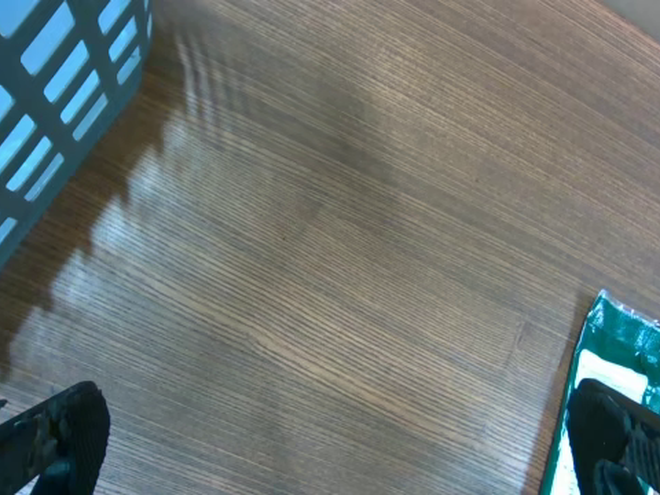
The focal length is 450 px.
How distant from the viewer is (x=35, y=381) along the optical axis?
0.241 m

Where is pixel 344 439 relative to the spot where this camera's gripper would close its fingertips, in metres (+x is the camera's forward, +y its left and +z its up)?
(0.175, -0.007, -0.083)

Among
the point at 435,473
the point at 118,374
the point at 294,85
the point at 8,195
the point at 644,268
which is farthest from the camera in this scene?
the point at 644,268

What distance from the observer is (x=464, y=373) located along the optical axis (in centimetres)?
29.3

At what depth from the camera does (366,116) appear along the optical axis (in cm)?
31.0

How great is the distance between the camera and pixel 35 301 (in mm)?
248

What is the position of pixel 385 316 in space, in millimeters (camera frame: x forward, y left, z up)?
(288, -36, -45)

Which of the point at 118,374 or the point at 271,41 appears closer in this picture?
the point at 118,374

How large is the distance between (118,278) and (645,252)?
1.241 feet

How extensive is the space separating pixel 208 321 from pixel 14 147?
132mm

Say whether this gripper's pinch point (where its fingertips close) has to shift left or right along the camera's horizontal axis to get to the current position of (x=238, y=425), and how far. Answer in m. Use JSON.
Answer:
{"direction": "left", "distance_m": 0.054}

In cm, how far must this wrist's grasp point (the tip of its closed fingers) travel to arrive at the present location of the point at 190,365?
18.6

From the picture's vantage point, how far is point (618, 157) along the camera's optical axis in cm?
35.0

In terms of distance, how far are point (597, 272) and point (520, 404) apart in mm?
117

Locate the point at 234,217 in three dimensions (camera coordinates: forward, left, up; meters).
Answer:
(0.279, 0.059, 0.018)

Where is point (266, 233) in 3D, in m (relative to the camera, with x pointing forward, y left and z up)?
(0.281, 0.040, 0.009)

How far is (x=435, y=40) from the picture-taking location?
1.090 feet

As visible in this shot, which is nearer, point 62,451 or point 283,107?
point 62,451

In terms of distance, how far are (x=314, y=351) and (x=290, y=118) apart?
5.97 inches

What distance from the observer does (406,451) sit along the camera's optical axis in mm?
276

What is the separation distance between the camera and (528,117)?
338mm

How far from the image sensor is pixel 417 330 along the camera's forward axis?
0.954 ft

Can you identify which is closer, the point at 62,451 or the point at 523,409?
the point at 62,451

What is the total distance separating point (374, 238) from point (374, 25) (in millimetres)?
158

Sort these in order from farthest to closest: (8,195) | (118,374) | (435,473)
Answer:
(435,473)
(118,374)
(8,195)

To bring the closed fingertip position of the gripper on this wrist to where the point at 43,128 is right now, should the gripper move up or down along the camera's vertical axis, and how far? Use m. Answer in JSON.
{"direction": "up", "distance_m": 0.084}

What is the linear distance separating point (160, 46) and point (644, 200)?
0.377 meters
